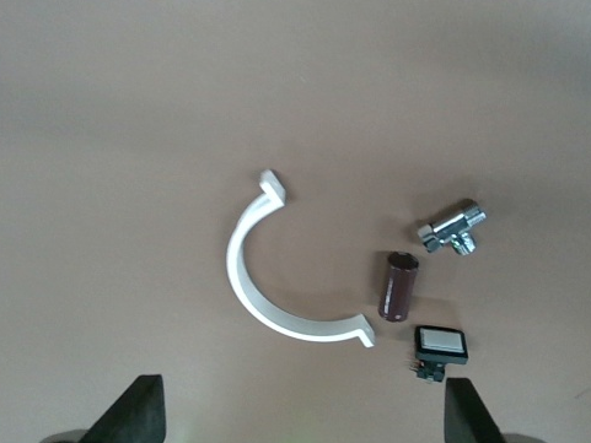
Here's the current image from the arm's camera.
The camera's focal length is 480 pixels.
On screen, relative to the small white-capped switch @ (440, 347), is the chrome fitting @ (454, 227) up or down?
up
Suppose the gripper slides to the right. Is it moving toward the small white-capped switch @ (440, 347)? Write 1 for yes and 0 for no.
1
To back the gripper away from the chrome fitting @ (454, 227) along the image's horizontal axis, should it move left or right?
left
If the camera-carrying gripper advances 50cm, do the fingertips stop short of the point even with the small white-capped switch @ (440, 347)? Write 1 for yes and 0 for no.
0
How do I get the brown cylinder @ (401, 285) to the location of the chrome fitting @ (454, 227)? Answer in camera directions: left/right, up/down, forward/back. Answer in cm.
right by 4.2cm; up by 5.3cm; back by 2.3cm
